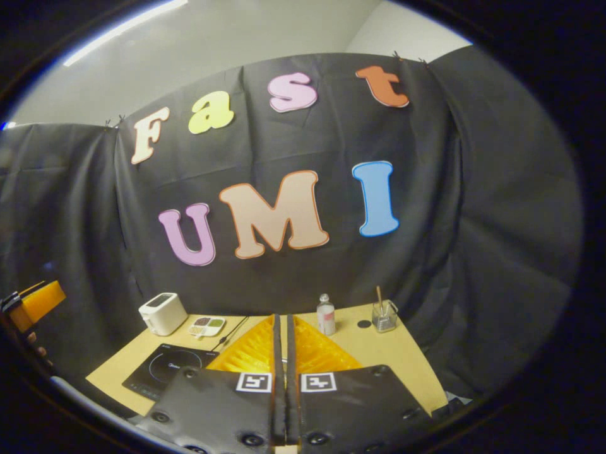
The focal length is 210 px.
Does the gap between the lens and the spot at [358, 345] exceed 110 centimetres?

No

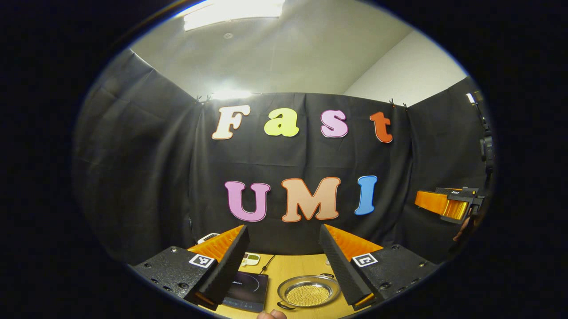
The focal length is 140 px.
Does the gap between the lens and the spot at [336, 134] exceed 170 centimetres?

No

